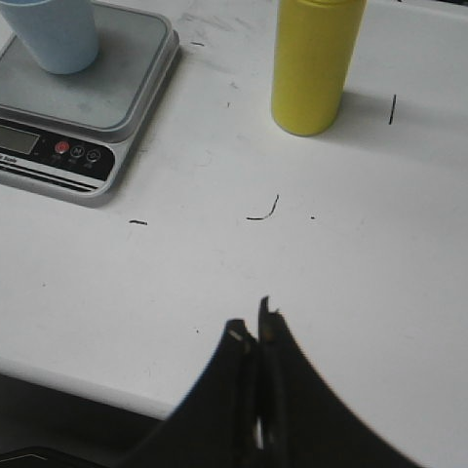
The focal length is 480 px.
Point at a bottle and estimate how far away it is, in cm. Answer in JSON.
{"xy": [316, 29], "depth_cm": 33.4}
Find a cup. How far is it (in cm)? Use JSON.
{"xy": [57, 29], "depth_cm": 37.6}
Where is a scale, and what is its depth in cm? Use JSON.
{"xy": [43, 132], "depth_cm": 41.9}
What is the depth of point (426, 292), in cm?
37.8
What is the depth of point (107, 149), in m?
0.412
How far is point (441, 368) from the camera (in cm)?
35.1
